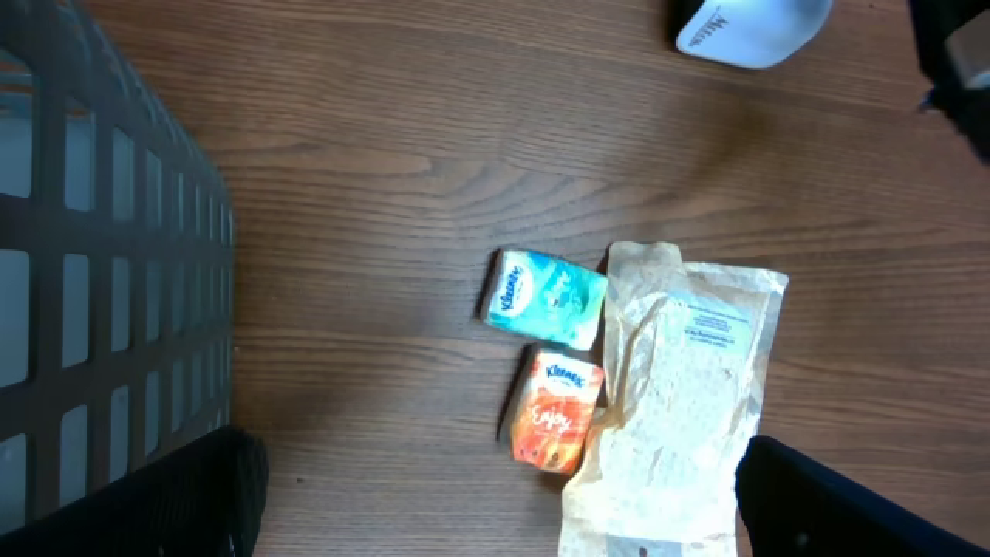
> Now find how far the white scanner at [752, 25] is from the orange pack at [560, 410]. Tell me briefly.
approx 289 millimetres
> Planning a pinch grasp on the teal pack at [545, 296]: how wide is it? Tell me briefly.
Close to 79 millimetres.
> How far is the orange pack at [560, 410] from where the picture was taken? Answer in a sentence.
The camera is 333 millimetres from the orange pack at [560, 410].
